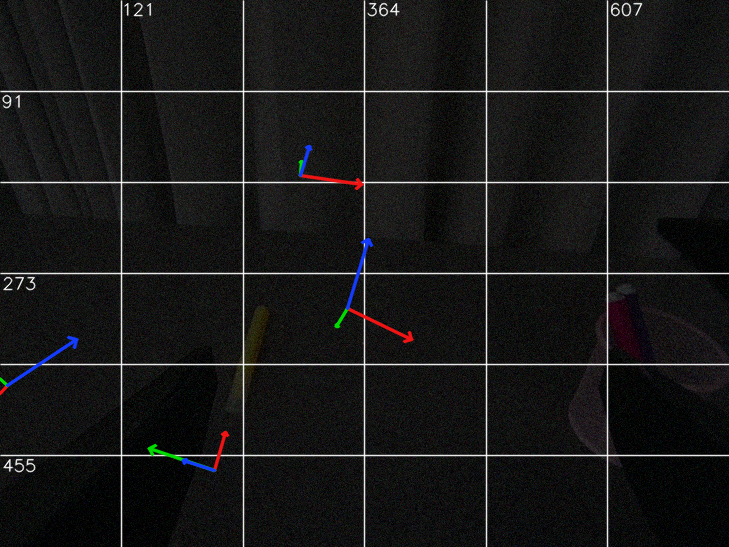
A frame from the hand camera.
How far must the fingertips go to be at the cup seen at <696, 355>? roughly 35.9cm
